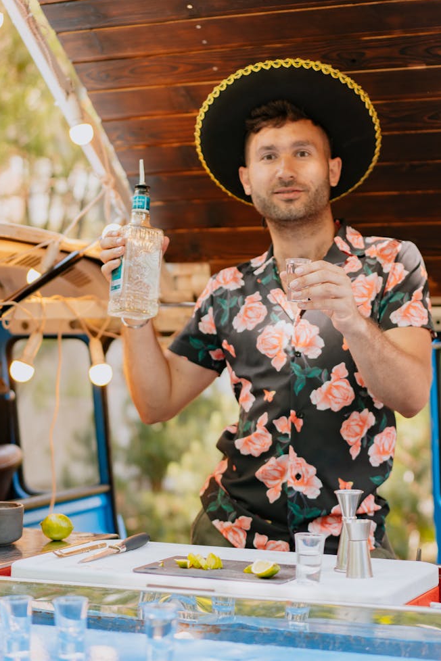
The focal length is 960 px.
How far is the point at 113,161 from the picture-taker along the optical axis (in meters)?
4.44

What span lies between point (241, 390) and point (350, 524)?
3.50 feet

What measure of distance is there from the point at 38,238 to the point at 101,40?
0.89m

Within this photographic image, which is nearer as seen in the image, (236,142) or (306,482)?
(306,482)

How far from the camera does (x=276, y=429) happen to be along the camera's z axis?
114 inches

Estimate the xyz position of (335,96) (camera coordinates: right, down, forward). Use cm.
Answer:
(39, -78, 320)

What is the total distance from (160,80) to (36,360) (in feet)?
23.6

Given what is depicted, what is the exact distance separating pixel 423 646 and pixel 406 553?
10912mm

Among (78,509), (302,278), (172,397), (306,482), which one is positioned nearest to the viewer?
(302,278)

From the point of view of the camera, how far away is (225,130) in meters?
3.38

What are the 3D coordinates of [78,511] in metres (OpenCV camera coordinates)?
(-0.77, 0.98, 5.16)

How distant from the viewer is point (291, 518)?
2809 millimetres

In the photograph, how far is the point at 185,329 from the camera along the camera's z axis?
10.9 ft

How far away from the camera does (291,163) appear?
3049 millimetres

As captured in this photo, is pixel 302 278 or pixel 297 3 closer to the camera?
pixel 302 278

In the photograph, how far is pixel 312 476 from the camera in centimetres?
280

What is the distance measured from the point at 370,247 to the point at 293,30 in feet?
3.21

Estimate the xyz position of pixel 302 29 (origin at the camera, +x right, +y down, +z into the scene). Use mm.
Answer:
(295, -1091, 3465)

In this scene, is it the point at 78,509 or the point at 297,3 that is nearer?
the point at 297,3

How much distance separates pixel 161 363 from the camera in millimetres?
3195

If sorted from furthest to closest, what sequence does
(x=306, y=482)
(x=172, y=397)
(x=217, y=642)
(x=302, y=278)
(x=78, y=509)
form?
(x=78, y=509) → (x=172, y=397) → (x=306, y=482) → (x=302, y=278) → (x=217, y=642)

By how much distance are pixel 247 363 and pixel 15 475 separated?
7.07 ft

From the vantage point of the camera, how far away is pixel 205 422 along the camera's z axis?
13.8m
